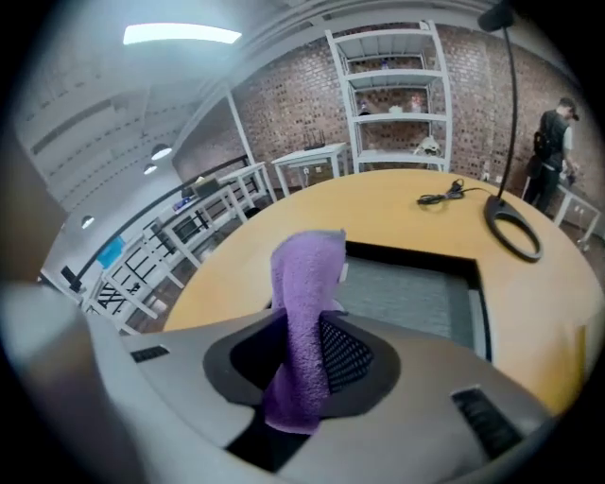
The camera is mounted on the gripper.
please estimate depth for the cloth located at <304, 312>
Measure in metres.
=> 0.09 metres.
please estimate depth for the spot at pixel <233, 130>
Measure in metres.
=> 2.41 metres.
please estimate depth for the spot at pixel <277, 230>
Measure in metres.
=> 0.30 metres.
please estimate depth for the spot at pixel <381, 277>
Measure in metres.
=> 0.16 metres.
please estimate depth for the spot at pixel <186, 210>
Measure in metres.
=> 1.03 metres.
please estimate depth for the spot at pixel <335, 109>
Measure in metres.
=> 1.56 metres.
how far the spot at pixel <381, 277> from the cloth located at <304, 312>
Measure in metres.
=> 0.12 metres.
